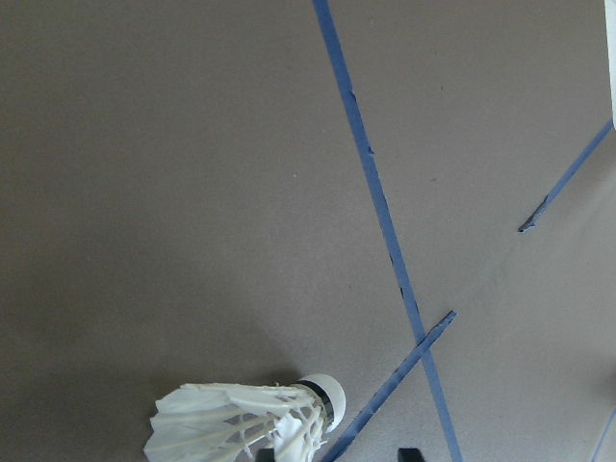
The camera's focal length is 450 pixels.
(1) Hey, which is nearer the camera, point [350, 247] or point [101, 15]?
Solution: Point [101, 15], by the look of it.
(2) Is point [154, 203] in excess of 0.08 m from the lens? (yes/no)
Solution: Yes
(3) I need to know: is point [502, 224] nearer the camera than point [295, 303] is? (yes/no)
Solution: No
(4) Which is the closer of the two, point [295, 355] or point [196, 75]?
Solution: Point [196, 75].
